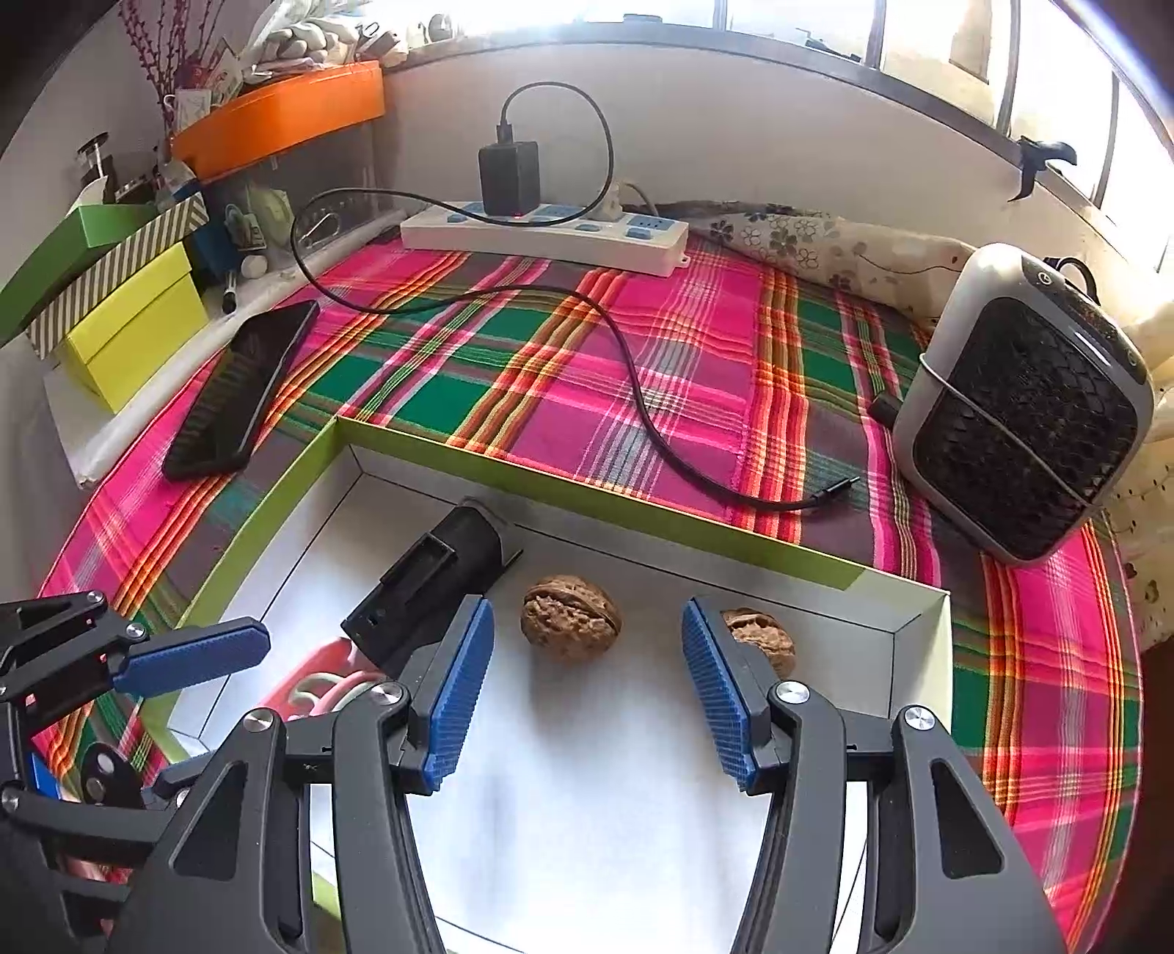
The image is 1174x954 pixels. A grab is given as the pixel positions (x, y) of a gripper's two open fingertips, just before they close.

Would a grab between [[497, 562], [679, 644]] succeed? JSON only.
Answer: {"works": false, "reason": "blocked"}

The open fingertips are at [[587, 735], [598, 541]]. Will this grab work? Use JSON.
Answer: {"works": false, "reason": "blocked"}

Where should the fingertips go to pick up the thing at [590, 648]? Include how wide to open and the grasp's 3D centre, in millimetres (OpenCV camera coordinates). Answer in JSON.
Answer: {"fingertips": [[492, 632], [647, 625]], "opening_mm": 50, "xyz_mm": [-4, 44, 140]}

